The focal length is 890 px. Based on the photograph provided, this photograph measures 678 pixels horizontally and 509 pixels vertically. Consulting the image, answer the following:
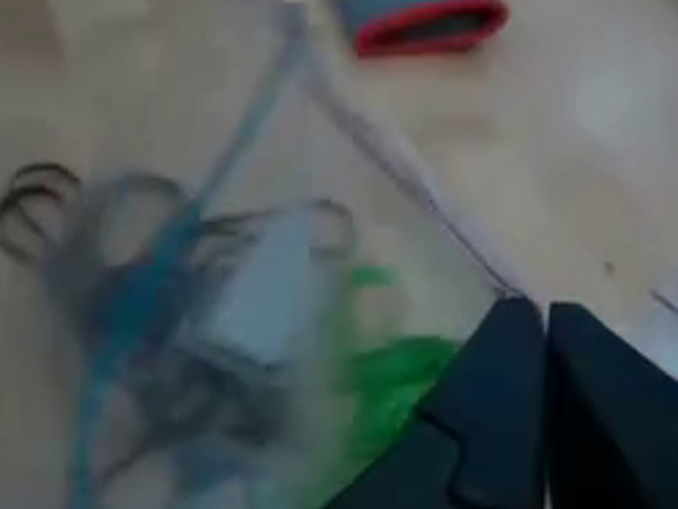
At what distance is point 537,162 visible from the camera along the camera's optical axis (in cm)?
40.8

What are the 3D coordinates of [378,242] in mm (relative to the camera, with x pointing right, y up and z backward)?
(18, 5, -372)

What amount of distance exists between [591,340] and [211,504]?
23.6 cm

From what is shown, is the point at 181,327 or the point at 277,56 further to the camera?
the point at 277,56

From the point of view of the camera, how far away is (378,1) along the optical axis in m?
0.427

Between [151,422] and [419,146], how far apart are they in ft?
0.559

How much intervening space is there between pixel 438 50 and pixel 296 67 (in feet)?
0.242

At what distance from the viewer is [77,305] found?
0.341 m

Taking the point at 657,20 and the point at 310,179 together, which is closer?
the point at 310,179

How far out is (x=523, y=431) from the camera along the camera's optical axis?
2.80 inches

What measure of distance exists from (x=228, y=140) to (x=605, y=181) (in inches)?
6.85

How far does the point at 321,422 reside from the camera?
1.063ft

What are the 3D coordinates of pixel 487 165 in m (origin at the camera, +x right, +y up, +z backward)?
(0.069, 0.041, -0.403)

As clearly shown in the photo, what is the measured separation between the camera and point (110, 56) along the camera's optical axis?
41.5 cm

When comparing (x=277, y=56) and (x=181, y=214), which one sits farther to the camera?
(x=277, y=56)

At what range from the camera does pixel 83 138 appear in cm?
38.6

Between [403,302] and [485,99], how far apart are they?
0.127 meters

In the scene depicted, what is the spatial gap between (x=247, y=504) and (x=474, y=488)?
254mm

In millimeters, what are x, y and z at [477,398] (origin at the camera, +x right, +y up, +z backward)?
(12, -12, -78)

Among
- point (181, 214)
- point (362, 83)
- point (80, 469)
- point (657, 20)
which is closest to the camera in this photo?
point (80, 469)

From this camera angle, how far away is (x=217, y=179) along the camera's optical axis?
15.03 inches

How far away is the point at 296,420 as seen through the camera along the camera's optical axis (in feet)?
1.063

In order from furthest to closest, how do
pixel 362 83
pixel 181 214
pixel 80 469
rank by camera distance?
pixel 362 83, pixel 181 214, pixel 80 469
